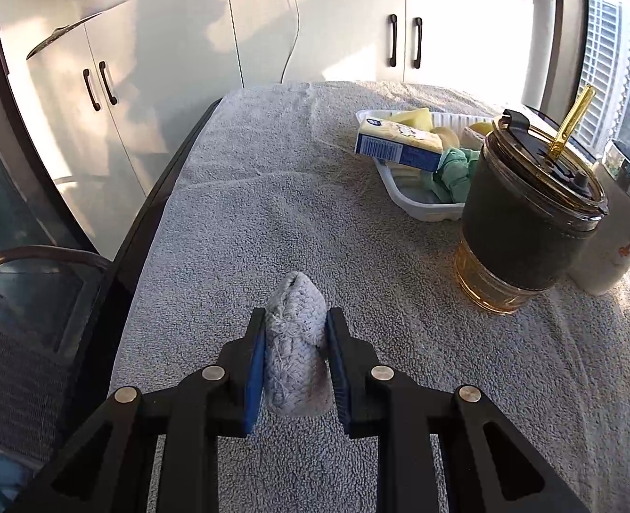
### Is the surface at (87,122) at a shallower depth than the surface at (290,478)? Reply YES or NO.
NO

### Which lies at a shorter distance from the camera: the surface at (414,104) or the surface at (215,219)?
Going with the surface at (215,219).

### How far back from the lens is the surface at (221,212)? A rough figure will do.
Estimated at 26 centimeters.

